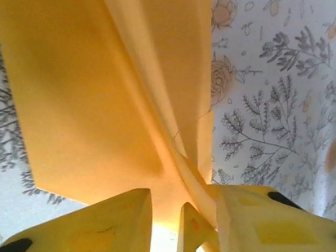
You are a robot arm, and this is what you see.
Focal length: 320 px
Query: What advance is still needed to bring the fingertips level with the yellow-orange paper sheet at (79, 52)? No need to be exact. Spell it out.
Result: five centimetres
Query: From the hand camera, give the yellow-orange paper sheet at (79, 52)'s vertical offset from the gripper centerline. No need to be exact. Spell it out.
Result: three centimetres up
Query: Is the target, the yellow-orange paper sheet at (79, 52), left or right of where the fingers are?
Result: left
